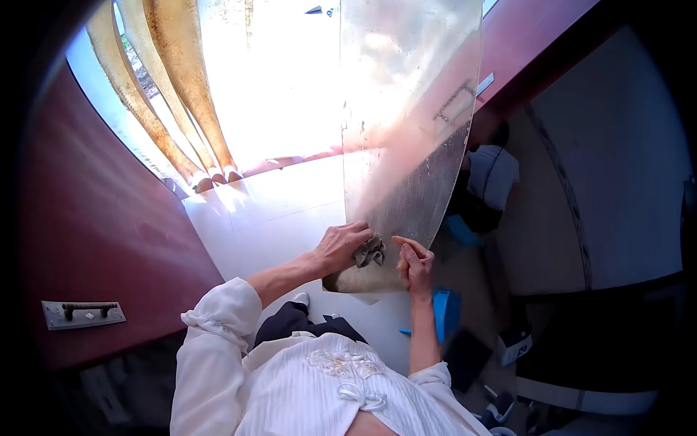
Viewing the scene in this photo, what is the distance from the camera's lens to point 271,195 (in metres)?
1.464

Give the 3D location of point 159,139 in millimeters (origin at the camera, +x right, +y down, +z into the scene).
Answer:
(-1023, -475, 736)

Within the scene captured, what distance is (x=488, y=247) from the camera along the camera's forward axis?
4.992 ft

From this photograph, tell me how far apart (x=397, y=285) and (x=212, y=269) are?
106.7 centimetres

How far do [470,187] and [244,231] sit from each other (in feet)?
4.984

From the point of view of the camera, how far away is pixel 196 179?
1.254m

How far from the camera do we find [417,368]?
0.377m

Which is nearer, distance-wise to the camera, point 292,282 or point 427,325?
point 292,282

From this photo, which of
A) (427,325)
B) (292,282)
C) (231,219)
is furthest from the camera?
(231,219)

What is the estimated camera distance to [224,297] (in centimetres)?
26.6

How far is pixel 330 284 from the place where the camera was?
22.69 inches

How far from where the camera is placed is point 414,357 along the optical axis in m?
0.396

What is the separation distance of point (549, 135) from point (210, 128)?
2069mm

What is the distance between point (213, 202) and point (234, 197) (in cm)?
19.3

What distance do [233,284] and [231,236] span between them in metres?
1.198

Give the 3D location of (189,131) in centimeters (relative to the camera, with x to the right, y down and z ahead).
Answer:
(-85.3, -50.8, 81.1)

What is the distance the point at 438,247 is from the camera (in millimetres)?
1591

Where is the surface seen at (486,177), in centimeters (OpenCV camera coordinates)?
(82.0, -34.8, 123.5)

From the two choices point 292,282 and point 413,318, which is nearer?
point 292,282

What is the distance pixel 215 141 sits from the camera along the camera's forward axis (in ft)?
3.354

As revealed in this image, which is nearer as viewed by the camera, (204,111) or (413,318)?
(413,318)

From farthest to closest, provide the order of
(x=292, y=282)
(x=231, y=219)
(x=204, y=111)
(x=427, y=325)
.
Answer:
(x=231, y=219) > (x=204, y=111) > (x=427, y=325) > (x=292, y=282)

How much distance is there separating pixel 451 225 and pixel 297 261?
4.006 feet
